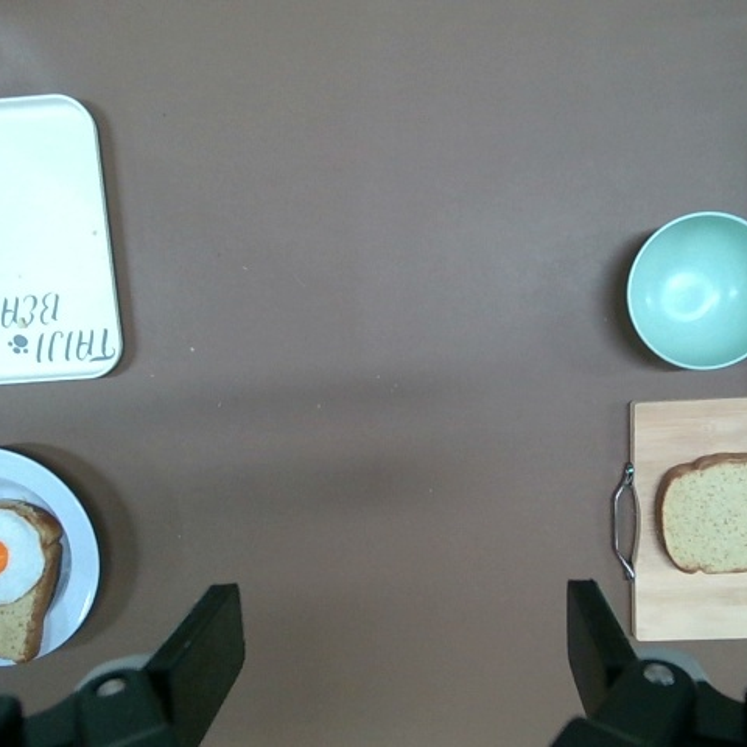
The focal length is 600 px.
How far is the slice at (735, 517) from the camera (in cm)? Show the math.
Actual size ≈ 11.6 cm
Edges: (729, 451), (741, 572)
Apparent size = sqrt((741 - 729)^2 + (572 - 451)^2) = 122 px
Depth = focal length * actual size / apparent size = 600 * 11.6 / 122 = 57.0 cm
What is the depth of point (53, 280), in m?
0.58
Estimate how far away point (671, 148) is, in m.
0.55
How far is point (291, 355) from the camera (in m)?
0.58
